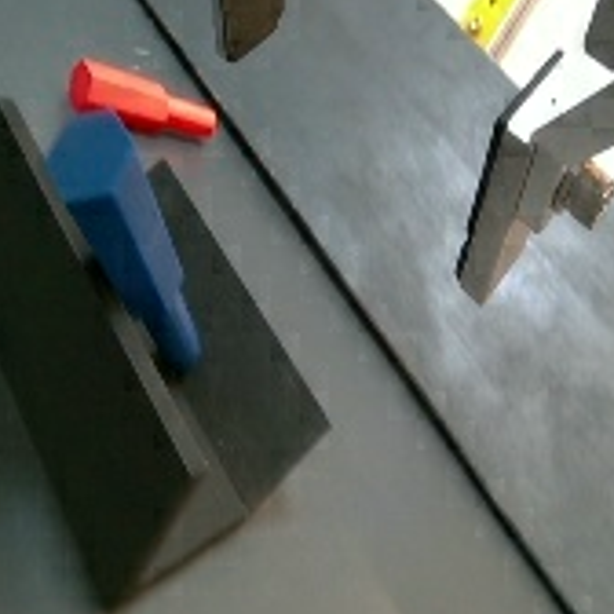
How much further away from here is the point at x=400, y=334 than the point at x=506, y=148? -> around 27.3 cm
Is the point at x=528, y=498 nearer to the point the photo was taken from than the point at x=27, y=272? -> no
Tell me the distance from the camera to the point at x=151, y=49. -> around 43.7 cm
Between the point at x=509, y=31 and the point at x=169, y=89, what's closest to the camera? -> the point at x=169, y=89
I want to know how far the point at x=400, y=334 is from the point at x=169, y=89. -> around 21.1 cm
